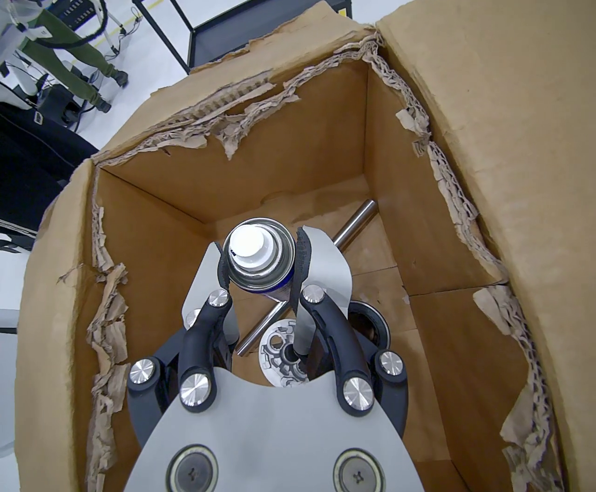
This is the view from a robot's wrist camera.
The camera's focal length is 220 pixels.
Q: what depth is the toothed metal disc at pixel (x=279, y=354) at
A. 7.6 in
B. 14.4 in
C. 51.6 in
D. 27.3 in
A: A
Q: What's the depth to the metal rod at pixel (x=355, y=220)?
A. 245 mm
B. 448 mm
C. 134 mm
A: A
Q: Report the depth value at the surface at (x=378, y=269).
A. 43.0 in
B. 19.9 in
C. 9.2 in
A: C
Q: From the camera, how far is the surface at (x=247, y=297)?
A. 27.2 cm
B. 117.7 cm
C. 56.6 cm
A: A
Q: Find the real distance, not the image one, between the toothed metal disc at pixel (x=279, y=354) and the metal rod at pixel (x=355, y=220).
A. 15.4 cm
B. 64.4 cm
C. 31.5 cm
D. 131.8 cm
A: A
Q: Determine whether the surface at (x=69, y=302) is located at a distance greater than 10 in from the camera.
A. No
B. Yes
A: A
